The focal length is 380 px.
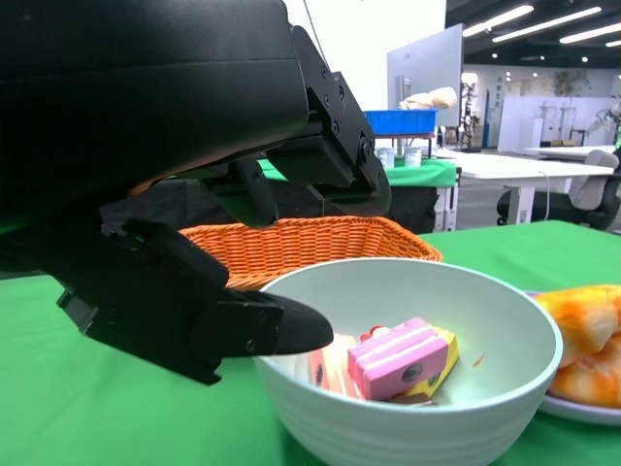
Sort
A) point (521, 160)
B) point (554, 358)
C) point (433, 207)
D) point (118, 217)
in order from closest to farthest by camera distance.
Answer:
point (554, 358) → point (118, 217) → point (433, 207) → point (521, 160)

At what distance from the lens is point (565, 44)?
5233mm

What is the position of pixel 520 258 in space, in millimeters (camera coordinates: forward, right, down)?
(602, 325, 39)

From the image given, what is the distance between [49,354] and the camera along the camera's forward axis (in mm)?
370

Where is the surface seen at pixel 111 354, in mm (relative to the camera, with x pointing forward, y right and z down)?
(373, -205, 120)

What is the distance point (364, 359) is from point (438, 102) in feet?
3.546

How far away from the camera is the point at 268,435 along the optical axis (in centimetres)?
27.5

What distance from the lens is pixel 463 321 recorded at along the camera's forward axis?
0.314 m

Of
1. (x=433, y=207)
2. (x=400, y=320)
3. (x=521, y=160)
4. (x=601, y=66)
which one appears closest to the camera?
(x=400, y=320)

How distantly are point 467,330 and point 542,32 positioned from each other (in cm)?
641.4

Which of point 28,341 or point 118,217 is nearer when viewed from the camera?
point 28,341

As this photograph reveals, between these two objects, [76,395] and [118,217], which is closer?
[76,395]

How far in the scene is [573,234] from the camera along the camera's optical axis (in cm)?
72.2

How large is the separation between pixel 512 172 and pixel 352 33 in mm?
1856

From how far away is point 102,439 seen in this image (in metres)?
0.274

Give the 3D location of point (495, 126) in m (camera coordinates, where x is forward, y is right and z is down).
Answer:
(5.539, 2.617, -1.587)

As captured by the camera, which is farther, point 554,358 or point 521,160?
point 521,160

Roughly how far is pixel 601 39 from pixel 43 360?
6.951 metres

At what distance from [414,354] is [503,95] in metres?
6.175

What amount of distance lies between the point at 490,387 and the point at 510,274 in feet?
1.042

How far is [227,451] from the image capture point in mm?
262

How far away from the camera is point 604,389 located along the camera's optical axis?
263 millimetres

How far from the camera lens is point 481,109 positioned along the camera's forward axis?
547.4 cm
